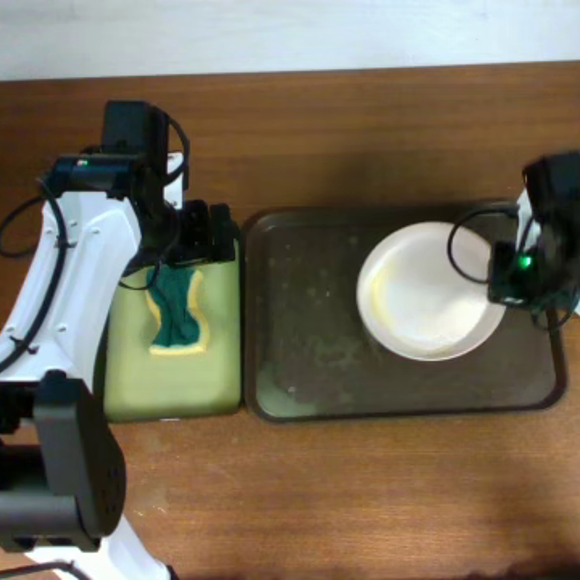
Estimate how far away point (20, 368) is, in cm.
46.5
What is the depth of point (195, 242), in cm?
76.9
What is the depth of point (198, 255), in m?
0.77
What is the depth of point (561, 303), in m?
0.81
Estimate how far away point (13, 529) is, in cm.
47.8
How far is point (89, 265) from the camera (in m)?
0.53
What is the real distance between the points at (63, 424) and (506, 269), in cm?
50.7
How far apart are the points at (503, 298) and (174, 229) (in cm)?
35.4
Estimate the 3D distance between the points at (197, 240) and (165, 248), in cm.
4.3
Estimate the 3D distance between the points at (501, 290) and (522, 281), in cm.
2.5
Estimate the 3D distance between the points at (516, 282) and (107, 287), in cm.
44.2
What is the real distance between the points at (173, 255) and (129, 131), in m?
0.15
